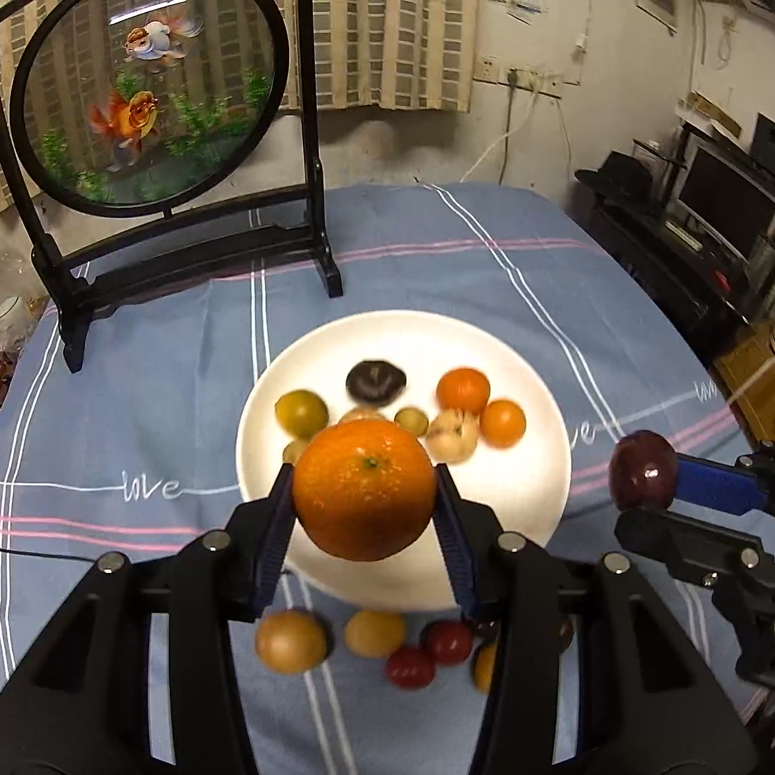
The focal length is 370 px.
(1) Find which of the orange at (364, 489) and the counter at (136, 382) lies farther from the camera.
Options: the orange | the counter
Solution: the counter
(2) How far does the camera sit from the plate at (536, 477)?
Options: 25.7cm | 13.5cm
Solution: 25.7cm
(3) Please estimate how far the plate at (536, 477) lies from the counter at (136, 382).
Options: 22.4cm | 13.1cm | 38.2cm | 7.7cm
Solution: 38.2cm
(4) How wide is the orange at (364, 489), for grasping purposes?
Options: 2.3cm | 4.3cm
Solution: 4.3cm
